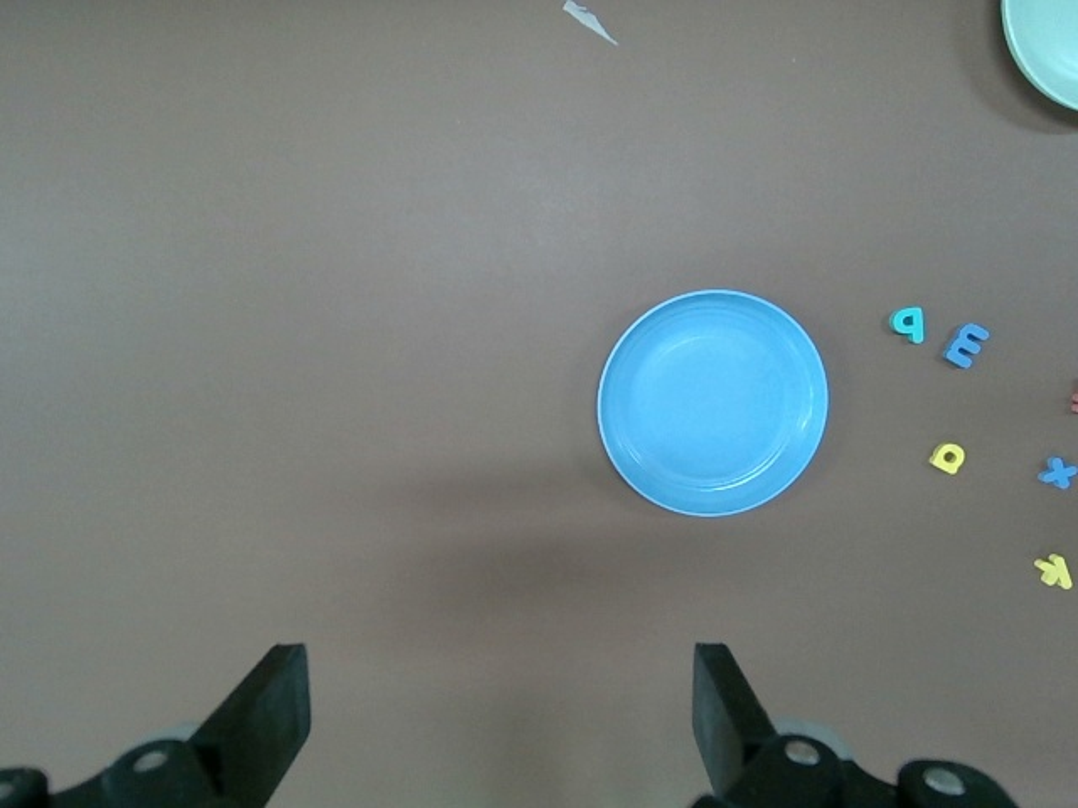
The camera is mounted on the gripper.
How far does the camera sit from the blue plate near (x=713, y=388), in inches? A rough figure will do. Leave out the unit.
Answer:
23
how wide the blue plate near (x=713, y=388) is, in inches? A rough figure will do. Leave out the unit.
Answer:
8
